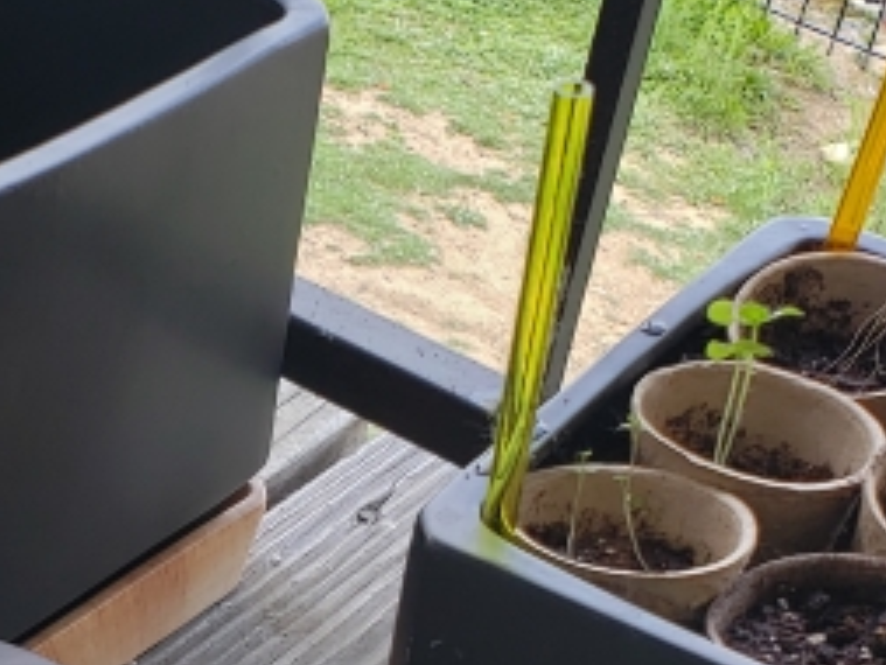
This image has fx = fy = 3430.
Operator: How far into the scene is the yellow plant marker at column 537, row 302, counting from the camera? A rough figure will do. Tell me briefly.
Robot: Depth: 997 mm.
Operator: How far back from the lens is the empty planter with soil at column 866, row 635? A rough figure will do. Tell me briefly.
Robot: Depth: 1073 mm.
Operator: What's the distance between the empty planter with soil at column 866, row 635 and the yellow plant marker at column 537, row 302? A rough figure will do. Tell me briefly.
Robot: I'd say 166 mm.
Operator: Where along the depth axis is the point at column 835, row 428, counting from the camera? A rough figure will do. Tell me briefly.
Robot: 1141 mm.
